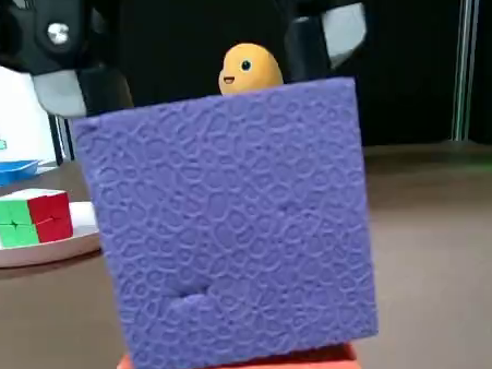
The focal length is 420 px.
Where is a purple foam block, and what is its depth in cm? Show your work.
Location: (228, 199)
Endpoints: (104, 248), (366, 208)
Apparent span = sqrt((366 - 104)^2 + (248 - 208)^2) = 265 px
True span ≈ 5.5 cm
Distance = focal length * true span / apparent span = 420 * 5.5 / 265 = 8.7 cm
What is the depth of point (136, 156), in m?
0.082
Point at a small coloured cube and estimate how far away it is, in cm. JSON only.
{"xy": [32, 216], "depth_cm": 39.7}
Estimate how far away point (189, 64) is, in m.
1.173
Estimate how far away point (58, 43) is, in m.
0.121
